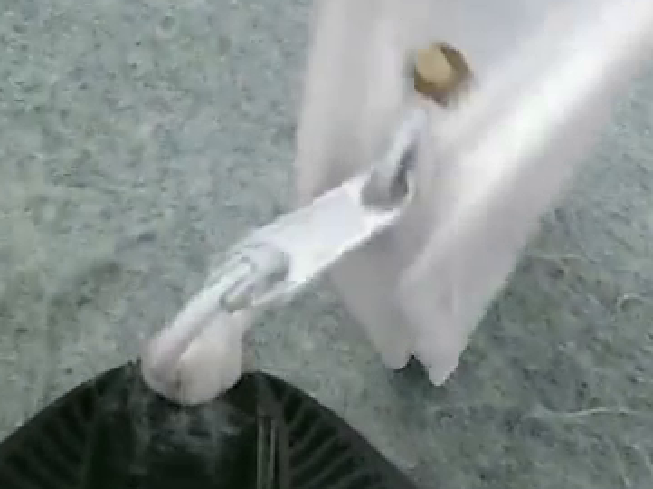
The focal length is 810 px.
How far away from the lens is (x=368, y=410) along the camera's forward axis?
257 mm

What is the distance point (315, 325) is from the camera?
0.269 metres

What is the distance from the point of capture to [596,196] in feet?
1.208

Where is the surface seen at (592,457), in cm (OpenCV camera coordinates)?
(8.6, 7.0, 28.1)

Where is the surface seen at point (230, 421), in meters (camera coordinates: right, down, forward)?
(-0.013, 0.024, 0.111)

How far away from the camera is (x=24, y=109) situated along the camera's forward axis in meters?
0.280

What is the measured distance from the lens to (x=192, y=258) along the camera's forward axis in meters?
0.267

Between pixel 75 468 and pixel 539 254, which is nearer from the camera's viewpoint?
pixel 75 468

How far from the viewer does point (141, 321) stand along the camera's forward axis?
0.246 meters

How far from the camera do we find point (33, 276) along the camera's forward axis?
0.241 m

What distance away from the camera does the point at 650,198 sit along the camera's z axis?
38.3cm

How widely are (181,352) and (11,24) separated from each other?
0.239 m

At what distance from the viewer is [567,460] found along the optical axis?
275mm

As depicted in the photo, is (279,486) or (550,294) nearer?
(279,486)

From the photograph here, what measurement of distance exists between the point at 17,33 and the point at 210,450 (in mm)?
243

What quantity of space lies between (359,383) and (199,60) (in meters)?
0.148

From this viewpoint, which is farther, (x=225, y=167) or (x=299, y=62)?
(x=299, y=62)

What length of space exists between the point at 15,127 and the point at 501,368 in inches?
7.35

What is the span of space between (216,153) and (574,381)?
15.1 centimetres

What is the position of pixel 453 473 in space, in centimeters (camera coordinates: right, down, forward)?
(3.8, 7.0, 25.6)

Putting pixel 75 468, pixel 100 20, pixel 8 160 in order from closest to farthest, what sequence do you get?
pixel 75 468
pixel 8 160
pixel 100 20

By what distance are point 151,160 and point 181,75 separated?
4.9cm

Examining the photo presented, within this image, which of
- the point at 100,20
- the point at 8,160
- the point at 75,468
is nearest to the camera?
the point at 75,468
